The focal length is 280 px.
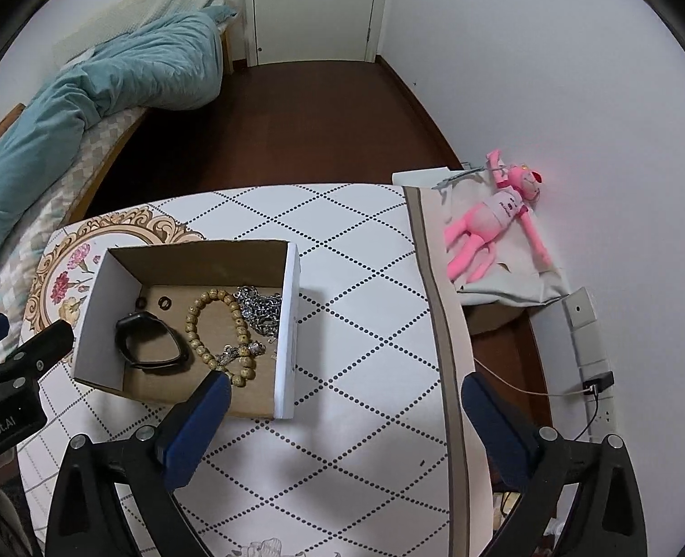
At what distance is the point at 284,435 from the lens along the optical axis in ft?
0.632

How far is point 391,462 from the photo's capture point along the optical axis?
0.187 m

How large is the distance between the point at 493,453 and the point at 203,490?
0.222 m

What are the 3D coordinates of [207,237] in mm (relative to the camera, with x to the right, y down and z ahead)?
(-143, -44, 273)

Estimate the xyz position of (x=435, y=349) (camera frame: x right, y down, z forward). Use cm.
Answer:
(8.2, 6.3, 23.4)

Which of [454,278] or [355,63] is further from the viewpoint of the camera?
[355,63]

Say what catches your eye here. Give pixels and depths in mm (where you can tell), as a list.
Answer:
- open cardboard box (179,321): 226 mm
- black wristband (149,343): 212 mm
- silver chain (259,310)
- tan wooden bead bracelet (221,329)

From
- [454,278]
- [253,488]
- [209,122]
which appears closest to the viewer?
[253,488]

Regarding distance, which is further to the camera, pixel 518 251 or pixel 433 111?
pixel 433 111

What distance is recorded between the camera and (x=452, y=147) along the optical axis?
0.952 metres

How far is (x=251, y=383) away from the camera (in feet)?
0.681

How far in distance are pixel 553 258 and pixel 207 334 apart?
69.9 cm

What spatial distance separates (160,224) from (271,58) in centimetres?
194.5

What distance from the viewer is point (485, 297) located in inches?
19.42

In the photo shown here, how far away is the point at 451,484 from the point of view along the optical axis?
0.178m

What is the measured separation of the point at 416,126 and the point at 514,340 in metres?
1.022

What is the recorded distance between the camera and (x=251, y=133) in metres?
1.052

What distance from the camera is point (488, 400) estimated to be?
81 mm
